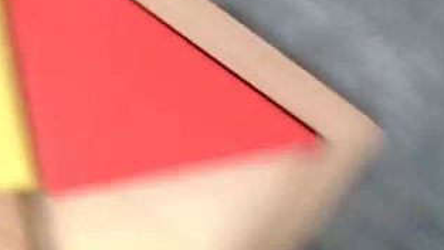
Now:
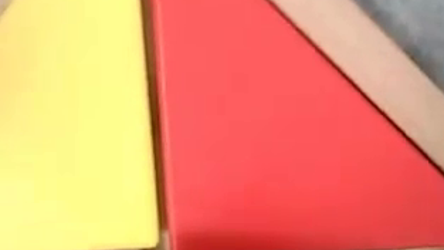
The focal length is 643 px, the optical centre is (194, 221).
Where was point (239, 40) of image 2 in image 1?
[79, 5]
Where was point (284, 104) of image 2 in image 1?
[125, 53]
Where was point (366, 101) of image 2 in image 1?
[191, 44]
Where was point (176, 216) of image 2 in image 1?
[52, 158]
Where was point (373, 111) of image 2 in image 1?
[198, 51]
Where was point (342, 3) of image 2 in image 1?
out of view
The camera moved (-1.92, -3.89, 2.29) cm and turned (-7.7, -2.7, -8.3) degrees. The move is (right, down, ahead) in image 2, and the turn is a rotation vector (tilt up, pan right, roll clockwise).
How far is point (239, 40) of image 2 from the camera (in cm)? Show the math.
In image 1: (79, 5)
Lens distortion: small
With the camera's turn undone = (79, 5) rotated by (7.7, 2.7, 8.3) degrees = (145, -108)
Disparity in y = -108 − 40 = -148 px
Pixels from centre = -108 − 221 = -329 px
Depth = (focal length × move down − pixels from centre × move ahead) / disparity = (643 × (-3.89) − (-329) × 2.29) / (-148) = (-2501.27 − (-753.41)) / (-148) = -1747.86 / (-148) = 11.8 cm
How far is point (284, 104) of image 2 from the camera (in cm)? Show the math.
In image 1: (125, 53)
Lens distortion: small
With the camera's turn undone = (125, 53) rotated by (7.7, 2.7, 8.3) degrees = (185, -49)
Disparity in y = -49 − 104 = -153 px
Pixels from centre = -49 − 221 = -270 px
Depth = (focal length × move down − pixels from centre × move ahead) / disparity = (643 × (-3.89) − (-270) × 2.29) / (-153) = (-2501.27 − (-618.3)) / (-153) = -1882.97 / (-153) = 12.3 cm
